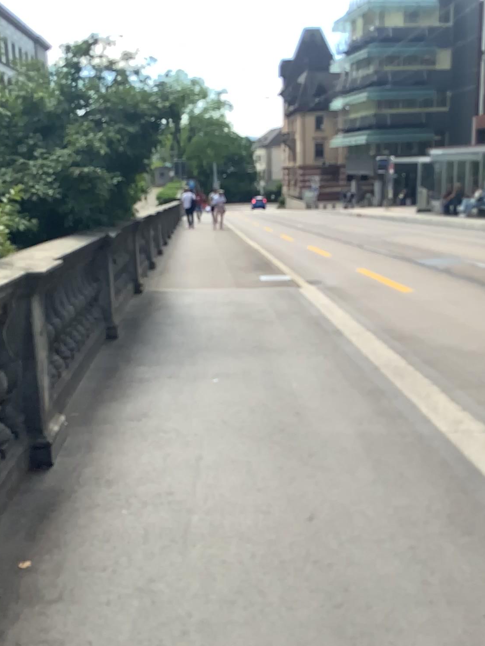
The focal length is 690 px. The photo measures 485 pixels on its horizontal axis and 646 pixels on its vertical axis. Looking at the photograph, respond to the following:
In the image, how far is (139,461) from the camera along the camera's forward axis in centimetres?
361

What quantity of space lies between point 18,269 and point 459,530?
2.34m

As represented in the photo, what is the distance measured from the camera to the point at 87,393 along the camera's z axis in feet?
15.7

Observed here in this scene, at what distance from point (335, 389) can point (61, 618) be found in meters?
2.79

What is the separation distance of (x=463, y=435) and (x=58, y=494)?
2.27 meters

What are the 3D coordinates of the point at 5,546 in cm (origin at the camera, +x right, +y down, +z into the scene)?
(-96, 90, 278)

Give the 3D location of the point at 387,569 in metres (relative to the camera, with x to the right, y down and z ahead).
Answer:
(0.54, 0.92, 2.62)

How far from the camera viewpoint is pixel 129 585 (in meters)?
2.50

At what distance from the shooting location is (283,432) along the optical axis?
4.02 metres

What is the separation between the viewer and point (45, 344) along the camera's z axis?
376cm

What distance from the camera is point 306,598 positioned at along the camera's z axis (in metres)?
2.43

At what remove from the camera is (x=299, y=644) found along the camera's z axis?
2.18 m

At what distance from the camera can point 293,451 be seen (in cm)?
374

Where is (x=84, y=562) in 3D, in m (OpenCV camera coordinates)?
(-0.61, 0.92, 2.65)

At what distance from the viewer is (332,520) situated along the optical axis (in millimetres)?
2993
